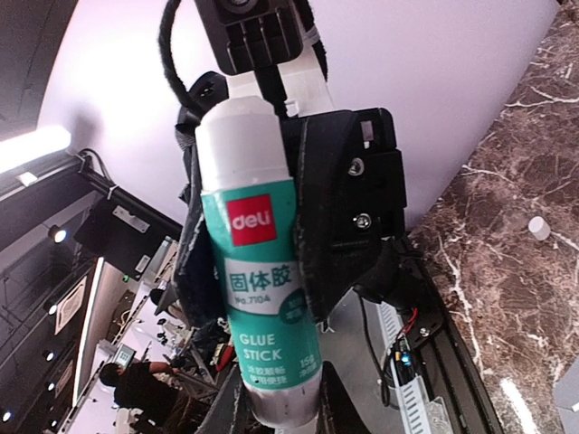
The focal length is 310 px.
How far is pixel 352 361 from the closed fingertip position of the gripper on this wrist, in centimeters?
52.1

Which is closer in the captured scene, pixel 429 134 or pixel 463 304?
pixel 463 304

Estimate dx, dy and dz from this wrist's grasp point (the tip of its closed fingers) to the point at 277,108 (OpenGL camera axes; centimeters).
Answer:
(-0.2, 10.1, -4.1)

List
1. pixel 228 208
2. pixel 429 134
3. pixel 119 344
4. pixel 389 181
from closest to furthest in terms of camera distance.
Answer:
pixel 228 208, pixel 389 181, pixel 429 134, pixel 119 344

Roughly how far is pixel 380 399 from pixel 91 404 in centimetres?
322.0

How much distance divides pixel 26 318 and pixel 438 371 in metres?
4.519

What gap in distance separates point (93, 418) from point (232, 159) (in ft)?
11.169

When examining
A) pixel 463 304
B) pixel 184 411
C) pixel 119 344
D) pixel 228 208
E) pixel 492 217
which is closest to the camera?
pixel 228 208

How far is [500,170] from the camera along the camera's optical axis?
43.3 cm

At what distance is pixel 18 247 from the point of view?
2.580 metres

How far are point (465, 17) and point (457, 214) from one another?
405 millimetres

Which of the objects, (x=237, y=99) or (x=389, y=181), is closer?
(x=237, y=99)

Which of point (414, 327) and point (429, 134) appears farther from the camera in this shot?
point (429, 134)

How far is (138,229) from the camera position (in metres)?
0.811

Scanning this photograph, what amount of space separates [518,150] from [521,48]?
280 mm

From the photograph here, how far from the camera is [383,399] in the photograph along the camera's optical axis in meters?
0.397

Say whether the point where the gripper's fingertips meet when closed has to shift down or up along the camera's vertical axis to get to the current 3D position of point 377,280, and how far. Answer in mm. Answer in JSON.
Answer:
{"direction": "down", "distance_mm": 39}

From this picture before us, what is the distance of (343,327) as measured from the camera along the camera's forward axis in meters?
0.652

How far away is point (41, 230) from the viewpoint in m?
2.860

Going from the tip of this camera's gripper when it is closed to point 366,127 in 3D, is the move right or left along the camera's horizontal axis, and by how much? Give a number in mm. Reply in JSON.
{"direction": "right", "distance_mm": 35}

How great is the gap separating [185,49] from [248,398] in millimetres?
632

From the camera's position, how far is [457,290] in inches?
15.96

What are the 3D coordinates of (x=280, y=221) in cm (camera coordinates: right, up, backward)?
(0.0, -0.1, -6.9)

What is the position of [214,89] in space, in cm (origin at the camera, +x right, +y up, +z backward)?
(-4.8, 9.2, -20.7)

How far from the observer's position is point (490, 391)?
0.259m

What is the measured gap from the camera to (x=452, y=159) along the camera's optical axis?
571mm

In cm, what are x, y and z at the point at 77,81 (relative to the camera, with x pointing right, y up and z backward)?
(-47.8, 31.8, -57.1)
